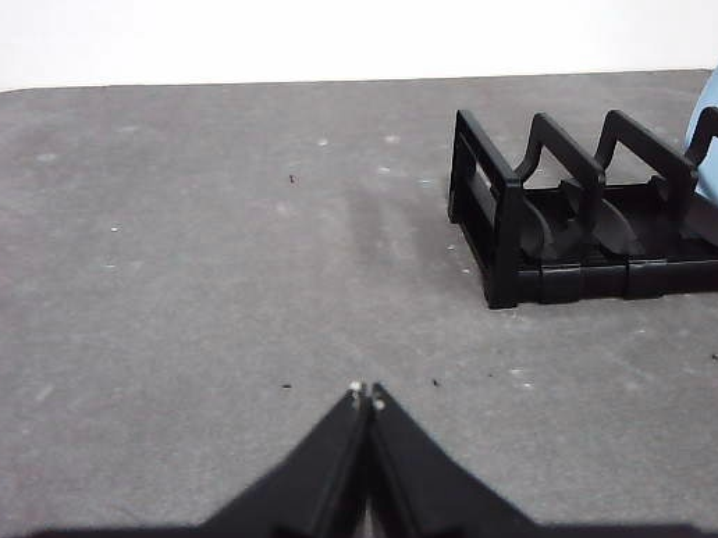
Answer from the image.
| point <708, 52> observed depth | 80.4 centimetres |
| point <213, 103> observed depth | 68.9 centimetres |
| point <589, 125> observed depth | 62.8 centimetres |
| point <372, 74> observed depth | 77.7 centimetres |
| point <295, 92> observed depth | 72.5 centimetres |
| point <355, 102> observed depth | 69.4 centimetres |
